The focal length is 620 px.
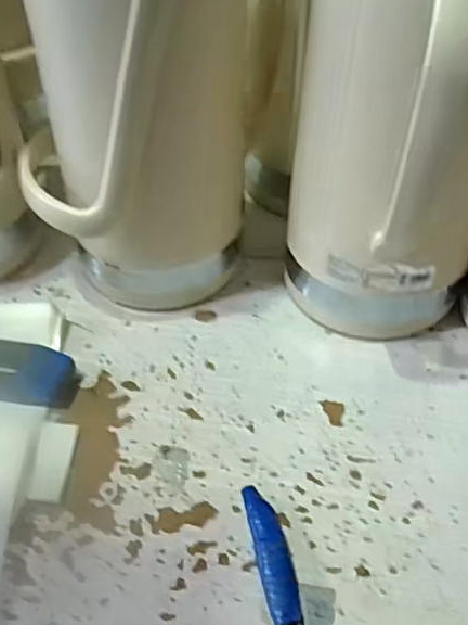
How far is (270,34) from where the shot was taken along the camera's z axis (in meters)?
0.538

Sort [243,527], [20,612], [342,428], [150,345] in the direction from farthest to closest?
[150,345]
[342,428]
[243,527]
[20,612]

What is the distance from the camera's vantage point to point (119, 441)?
1.558 ft

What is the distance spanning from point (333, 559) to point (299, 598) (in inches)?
1.45

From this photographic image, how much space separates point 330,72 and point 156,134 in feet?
0.403

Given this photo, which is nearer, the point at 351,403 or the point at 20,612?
the point at 20,612

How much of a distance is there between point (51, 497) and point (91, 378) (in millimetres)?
116

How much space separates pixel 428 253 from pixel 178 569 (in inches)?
11.75

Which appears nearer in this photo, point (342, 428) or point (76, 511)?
point (76, 511)

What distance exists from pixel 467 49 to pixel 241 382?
284mm

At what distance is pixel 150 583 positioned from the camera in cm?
39.7

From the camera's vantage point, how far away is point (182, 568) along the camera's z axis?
15.93 inches

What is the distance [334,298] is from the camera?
55.7 cm

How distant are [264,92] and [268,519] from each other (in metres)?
0.371

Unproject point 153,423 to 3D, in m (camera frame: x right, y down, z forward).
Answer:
(-0.065, 0.089, 0.487)

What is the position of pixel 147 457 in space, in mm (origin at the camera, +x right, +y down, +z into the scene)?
(-66, 112, 466)

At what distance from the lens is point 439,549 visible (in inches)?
16.48

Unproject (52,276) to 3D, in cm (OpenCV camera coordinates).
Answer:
(-17.9, -3.5, 60.4)

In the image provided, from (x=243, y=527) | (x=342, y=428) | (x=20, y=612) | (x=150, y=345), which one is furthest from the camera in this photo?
(x=150, y=345)

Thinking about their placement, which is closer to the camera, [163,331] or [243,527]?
[243,527]

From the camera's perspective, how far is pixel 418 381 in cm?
52.1

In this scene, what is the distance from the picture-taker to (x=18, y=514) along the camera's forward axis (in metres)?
0.417

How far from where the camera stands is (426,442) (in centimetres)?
48.0
